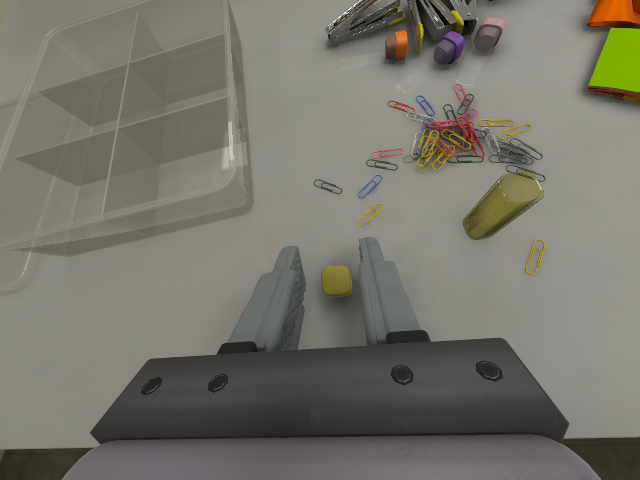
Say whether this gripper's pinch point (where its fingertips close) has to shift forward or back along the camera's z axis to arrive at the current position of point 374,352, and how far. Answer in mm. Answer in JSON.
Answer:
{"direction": "back", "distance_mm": 92}

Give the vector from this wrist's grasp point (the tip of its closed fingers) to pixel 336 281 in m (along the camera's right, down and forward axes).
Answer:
(0.004, 0.014, 0.012)

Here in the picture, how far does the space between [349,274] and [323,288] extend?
0.02 meters

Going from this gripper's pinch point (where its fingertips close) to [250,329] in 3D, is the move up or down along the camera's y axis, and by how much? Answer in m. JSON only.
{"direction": "down", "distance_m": 0.018}

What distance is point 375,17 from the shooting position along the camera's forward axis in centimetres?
25.8

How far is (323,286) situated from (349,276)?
0.02 meters

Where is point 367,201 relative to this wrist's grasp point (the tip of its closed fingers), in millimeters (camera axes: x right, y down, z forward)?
(32, -45, 49)

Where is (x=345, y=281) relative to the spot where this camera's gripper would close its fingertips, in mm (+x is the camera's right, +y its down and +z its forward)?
(10, 14, 11)

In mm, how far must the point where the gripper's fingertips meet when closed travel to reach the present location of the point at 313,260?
42

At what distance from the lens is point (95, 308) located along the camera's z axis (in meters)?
0.21

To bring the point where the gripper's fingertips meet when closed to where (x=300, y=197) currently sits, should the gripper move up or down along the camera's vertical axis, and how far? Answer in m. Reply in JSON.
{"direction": "up", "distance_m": 0.050}

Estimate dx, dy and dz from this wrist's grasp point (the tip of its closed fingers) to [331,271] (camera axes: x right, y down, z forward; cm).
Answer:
(0.1, 0.8, 1.5)

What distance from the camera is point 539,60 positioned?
22.2 cm

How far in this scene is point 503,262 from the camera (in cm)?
17.0

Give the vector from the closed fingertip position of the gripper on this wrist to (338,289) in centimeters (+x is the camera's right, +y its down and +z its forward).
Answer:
(0.5, 1.9, 1.0)

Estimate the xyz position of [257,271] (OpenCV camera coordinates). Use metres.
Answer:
(-0.049, 0.025, 0.197)

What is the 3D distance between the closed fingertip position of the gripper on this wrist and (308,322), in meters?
0.05

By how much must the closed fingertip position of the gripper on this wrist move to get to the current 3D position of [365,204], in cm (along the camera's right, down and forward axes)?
(3.0, -4.2, 4.9)

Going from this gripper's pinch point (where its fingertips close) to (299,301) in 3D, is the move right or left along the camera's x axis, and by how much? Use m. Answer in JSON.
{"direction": "left", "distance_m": 0.018}

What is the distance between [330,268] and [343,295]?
20 millimetres
